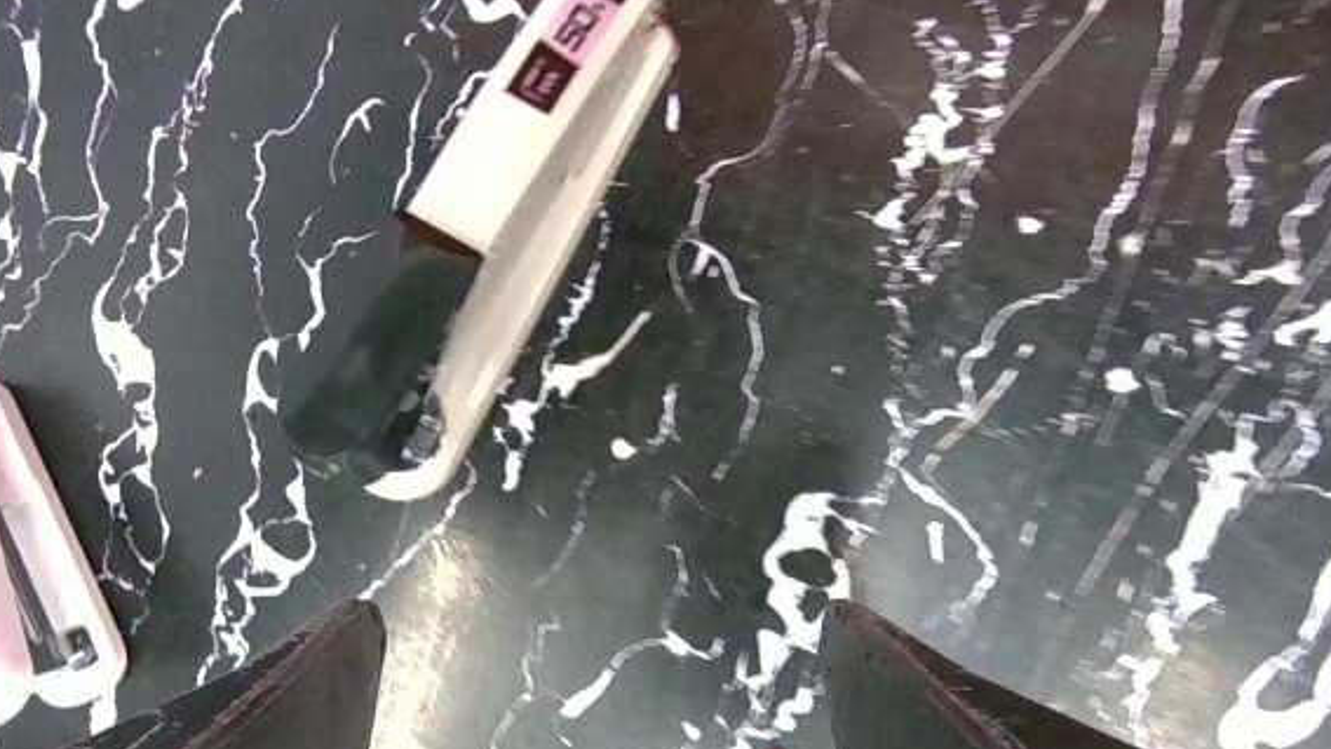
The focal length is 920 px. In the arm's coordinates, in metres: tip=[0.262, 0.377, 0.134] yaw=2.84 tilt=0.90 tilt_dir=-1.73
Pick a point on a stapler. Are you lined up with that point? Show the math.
Stapler: pixel (482, 243)
Where the gripper would land if lowered vertically: (679, 586)
Error right in the image ≈ -0.040 m
Error up in the image ≈ 0.084 m
Image right, in the arm's axes = (cos(yaw), sin(yaw)) = (cos(2.84), sin(2.84)) = (-0.955, 0.297)
Image up, in the arm's axes = (-sin(yaw), cos(yaw)) = (-0.297, -0.955)
Move = error right × image right + error up × image up = -0.040 × (-0.955, 0.297) + 0.084 × (-0.297, -0.955) = (0.013, -0.092) m
Goal = tip + move = (0.262, 0.377) + (0.013, -0.092) = (0.275, 0.285) m
Distance to move = √(0.013² + (-0.092)²) = 0.093 m
Lined up (within 0.02 m)? 0.093 ≥ 0.02, so no
